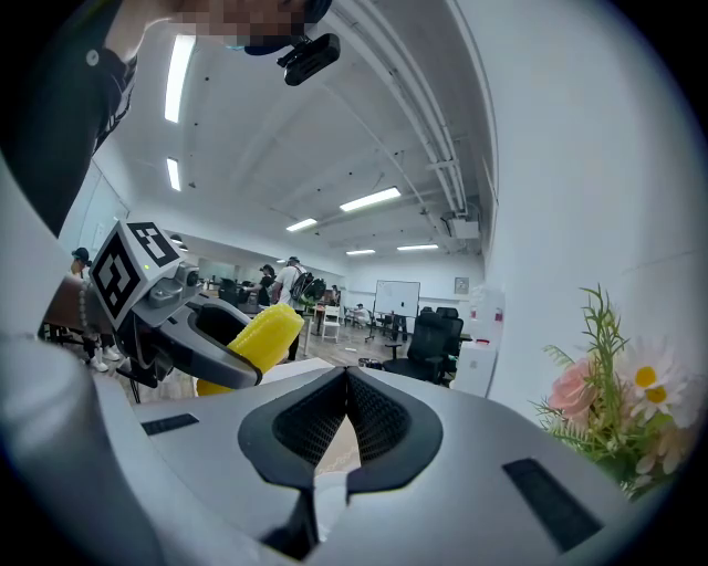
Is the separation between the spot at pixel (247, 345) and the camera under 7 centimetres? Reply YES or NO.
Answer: NO
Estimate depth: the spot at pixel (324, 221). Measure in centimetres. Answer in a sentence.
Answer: Along the camera's viewing axis, the spot at pixel (324, 221) is 477.9 centimetres out.
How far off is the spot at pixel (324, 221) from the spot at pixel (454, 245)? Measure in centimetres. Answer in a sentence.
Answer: From the spot at pixel (454, 245) to the spot at pixel (324, 221) it is 409.7 centimetres.
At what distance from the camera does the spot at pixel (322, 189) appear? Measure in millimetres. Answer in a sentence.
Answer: Along the camera's viewing axis, the spot at pixel (322, 189) is 3666 millimetres out.
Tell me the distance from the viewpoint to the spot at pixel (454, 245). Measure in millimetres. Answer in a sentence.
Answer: Measured from the camera, the spot at pixel (454, 245) is 4695 millimetres away.
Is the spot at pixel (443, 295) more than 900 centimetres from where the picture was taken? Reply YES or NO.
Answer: NO
